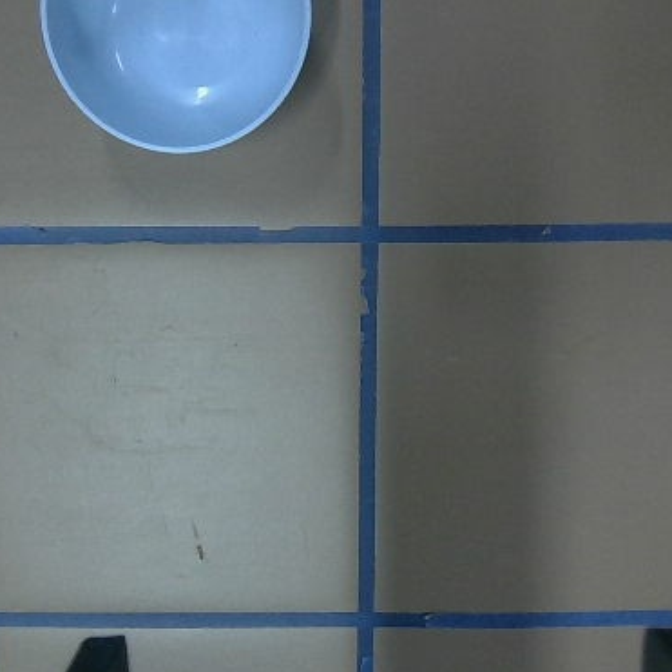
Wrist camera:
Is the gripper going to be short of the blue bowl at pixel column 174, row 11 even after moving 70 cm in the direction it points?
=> No
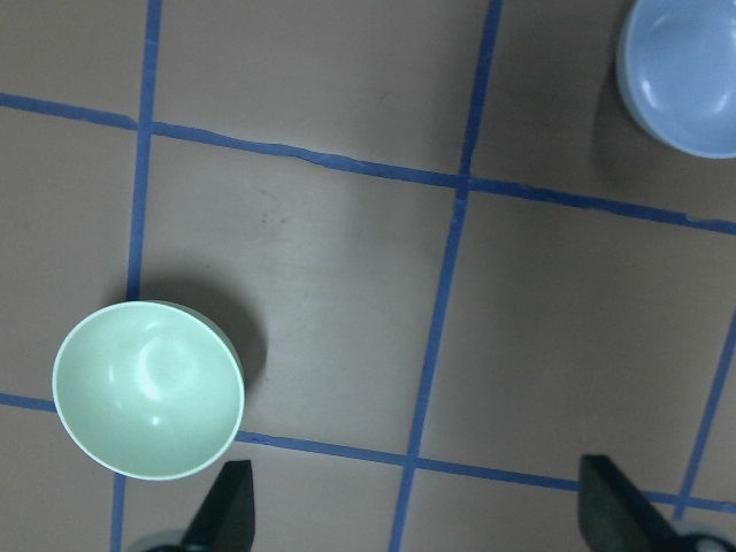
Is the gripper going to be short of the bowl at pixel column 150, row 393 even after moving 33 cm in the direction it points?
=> No
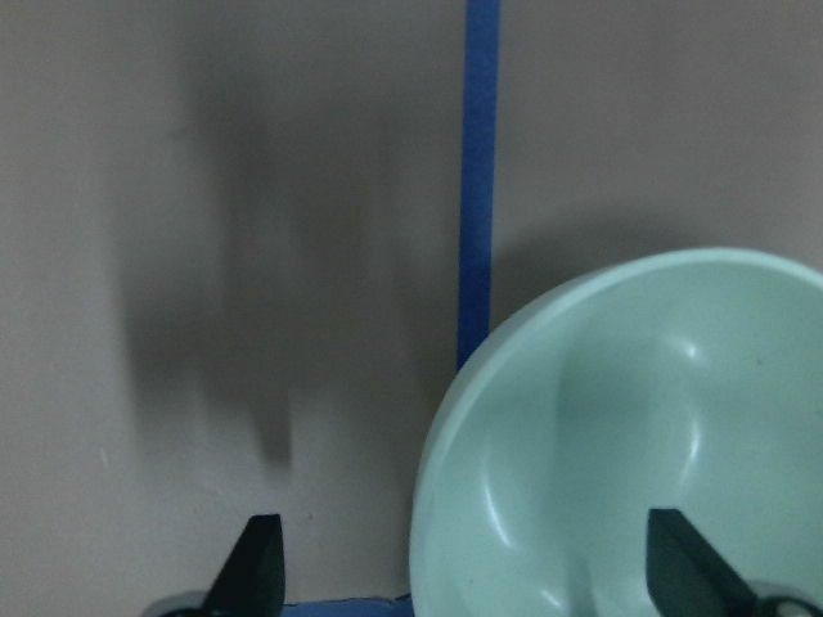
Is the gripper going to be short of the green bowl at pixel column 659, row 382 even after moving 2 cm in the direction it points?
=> Yes
